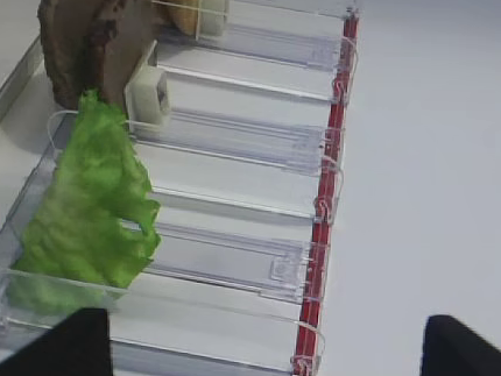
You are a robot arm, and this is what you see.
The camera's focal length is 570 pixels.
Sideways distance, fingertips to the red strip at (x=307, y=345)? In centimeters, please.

right by 1.9 centimeters

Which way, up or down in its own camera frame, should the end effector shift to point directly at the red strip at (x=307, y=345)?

down

